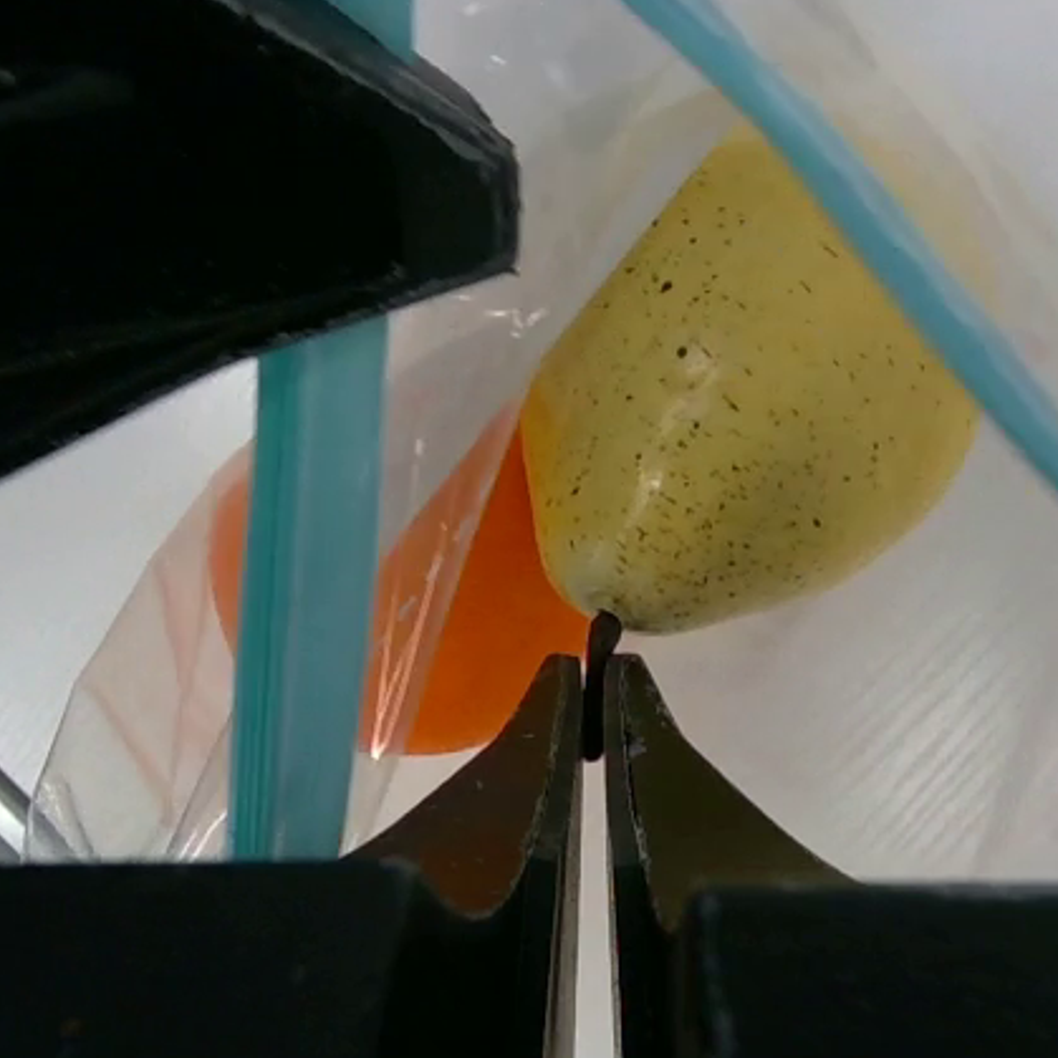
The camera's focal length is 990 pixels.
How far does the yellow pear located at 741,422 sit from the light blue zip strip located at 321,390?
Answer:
Around 5.9 cm.
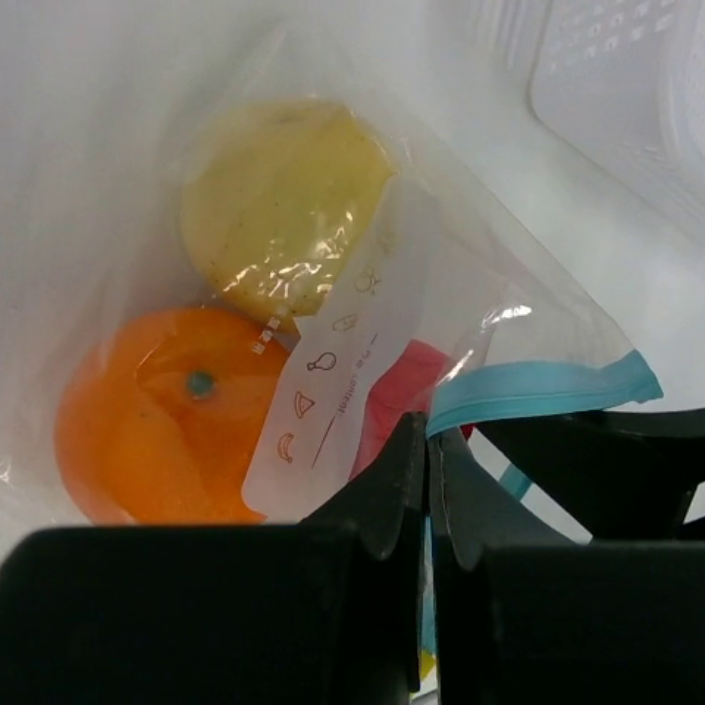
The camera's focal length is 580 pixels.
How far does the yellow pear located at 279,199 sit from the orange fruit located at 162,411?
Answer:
Around 8.2 cm.
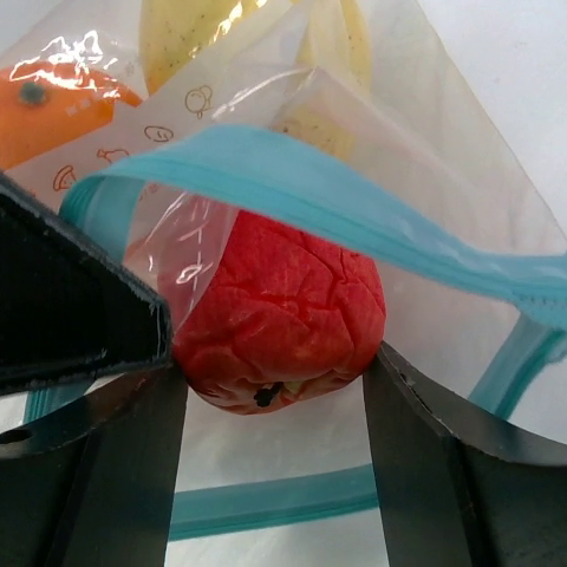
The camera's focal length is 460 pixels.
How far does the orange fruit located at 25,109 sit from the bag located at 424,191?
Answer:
Around 13.7 cm.
